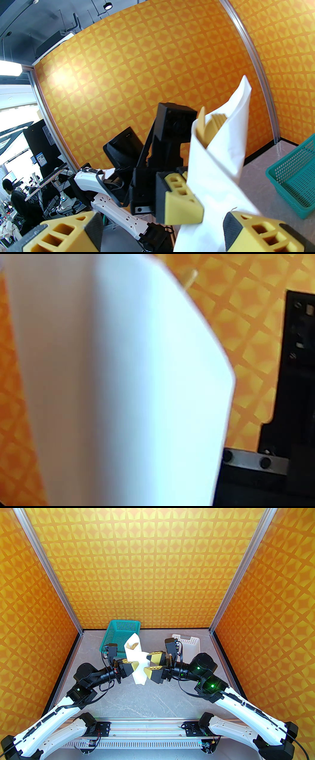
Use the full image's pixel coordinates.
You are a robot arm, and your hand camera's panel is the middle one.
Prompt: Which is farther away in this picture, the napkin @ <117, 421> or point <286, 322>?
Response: Point <286, 322> sits farther back.

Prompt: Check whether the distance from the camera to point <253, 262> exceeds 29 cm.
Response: yes

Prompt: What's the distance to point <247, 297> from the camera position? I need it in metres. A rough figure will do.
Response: Its depth is about 0.72 m.

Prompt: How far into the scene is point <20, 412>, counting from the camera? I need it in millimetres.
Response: About 788 mm.

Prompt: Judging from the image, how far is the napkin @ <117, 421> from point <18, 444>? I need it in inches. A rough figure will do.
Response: Roughly 32 in in a straight line.

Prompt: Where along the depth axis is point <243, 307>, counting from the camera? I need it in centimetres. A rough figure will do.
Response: Estimated at 72 cm.

